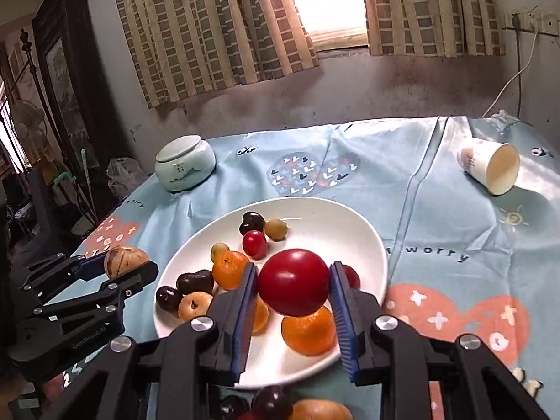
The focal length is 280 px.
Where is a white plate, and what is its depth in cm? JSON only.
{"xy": [325, 227], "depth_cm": 34.0}
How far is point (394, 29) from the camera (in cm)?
73.4
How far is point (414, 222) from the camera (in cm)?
32.0
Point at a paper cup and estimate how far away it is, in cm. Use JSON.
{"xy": [493, 163], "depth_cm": 29.5}
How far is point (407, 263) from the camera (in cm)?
27.7
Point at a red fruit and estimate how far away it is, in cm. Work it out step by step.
Pixel: (295, 277)
Edges: (293, 248), (293, 316)
Span in the image = 316 - 248 = 68 px
Physical span ≈ 2.9 cm
Distance from the camera = focal length · physical span / span in the image = 280 · 2.9 / 68 = 11.9 cm
